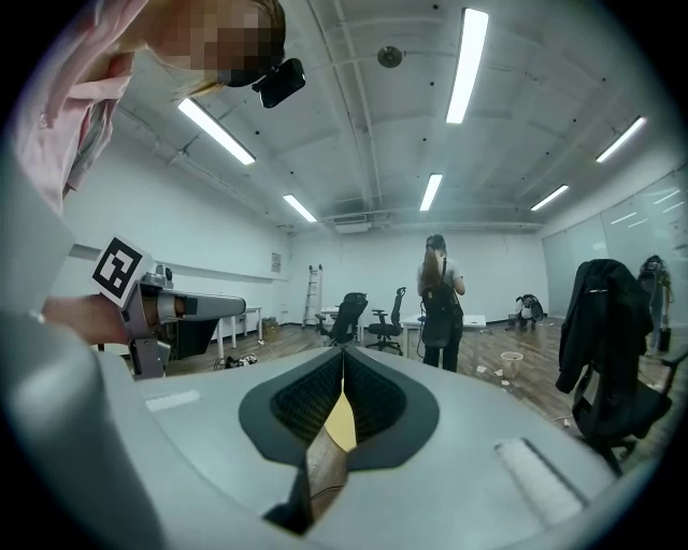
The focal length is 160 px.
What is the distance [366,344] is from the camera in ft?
9.505

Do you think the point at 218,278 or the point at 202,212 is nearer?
the point at 202,212

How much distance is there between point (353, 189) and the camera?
354.8 cm

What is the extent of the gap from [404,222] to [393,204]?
648 millimetres

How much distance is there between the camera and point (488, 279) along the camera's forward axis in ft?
11.316

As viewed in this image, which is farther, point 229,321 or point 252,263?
point 252,263

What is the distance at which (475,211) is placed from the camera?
11.397 ft

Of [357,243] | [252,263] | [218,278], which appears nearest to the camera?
[218,278]

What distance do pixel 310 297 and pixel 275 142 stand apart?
12.870 ft

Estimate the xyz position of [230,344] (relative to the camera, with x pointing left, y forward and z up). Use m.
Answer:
(2.252, 2.696, -1.477)

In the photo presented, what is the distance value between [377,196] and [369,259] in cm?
170.5

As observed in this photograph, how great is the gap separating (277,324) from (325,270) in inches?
82.27

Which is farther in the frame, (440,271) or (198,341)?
(440,271)

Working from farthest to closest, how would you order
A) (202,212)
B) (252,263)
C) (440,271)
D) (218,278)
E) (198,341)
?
(252,263)
(218,278)
(202,212)
(440,271)
(198,341)

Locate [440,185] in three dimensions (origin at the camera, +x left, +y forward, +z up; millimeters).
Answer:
(-2364, 3358, 2085)

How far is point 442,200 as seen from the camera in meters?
3.774

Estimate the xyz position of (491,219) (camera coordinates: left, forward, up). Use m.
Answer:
(-3.925, 3.304, 1.346)

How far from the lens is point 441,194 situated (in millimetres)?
3731

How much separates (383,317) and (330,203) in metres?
3.123

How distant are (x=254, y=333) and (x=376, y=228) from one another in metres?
4.395

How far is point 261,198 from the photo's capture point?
346.4 centimetres

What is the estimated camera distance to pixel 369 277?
441.5 centimetres

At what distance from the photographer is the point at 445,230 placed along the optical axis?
3976mm
